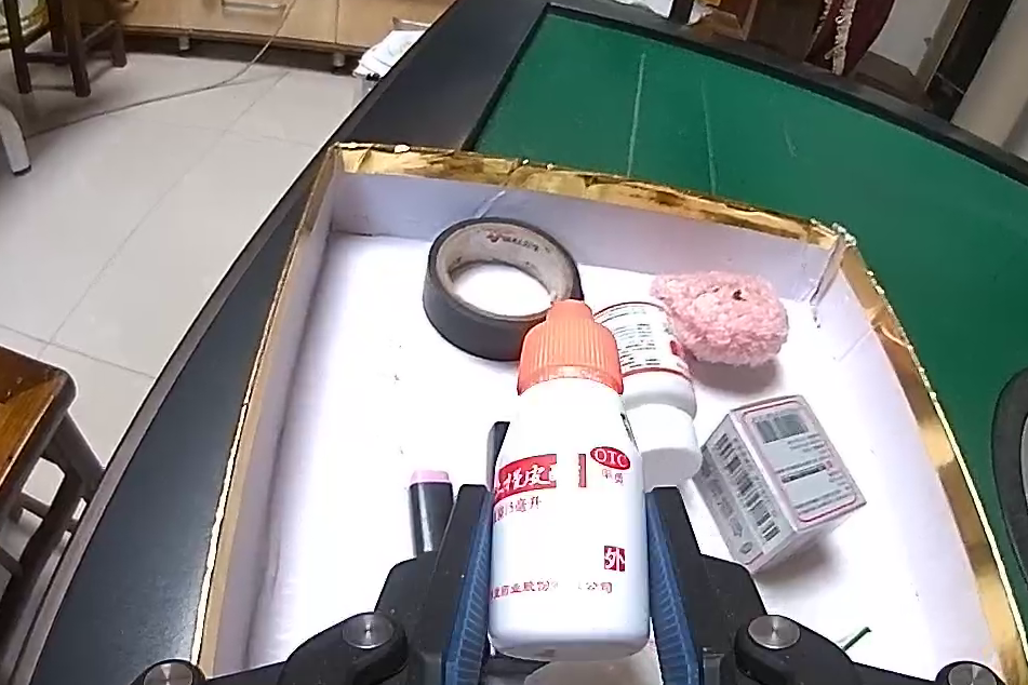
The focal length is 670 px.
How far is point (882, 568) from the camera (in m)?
0.216
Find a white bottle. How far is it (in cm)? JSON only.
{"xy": [570, 592], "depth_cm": 9.6}
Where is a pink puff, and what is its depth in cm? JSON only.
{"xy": [732, 320], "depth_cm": 24.0}
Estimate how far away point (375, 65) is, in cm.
114.6
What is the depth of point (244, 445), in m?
0.150
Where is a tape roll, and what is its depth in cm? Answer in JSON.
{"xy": [474, 330], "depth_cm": 22.7}
